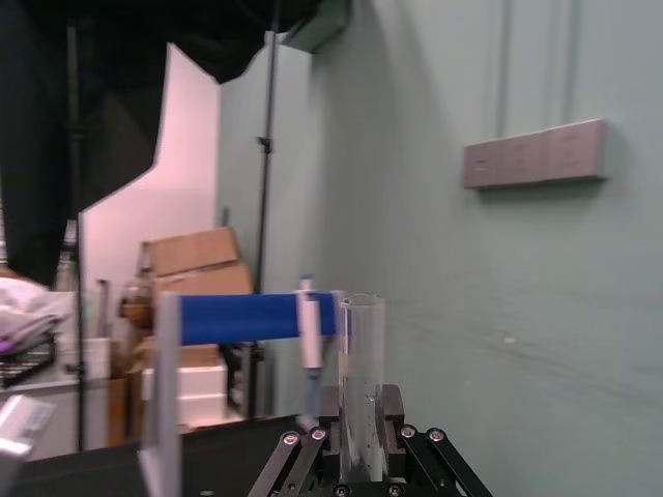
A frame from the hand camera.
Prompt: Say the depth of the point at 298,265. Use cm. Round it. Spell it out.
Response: One hundred fifty-five centimetres

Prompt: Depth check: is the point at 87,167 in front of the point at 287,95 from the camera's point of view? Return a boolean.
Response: True

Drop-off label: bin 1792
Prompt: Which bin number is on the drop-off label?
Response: The label says bin 1792.

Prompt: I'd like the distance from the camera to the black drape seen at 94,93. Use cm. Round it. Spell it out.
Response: One hundred eight centimetres

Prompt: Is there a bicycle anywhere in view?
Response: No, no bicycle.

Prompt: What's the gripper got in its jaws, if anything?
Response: It's holding a clear, upright tube.

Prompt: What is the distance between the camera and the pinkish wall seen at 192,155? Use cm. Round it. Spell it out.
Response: Two hundred fifty-eight centimetres

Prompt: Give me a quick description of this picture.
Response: A wrist or gripper camera view of black jaws with a clear tube, a blue-topped rack with a pipette-like tool, cardboard boxes and black cloth behind, and a pale green wall on the right.

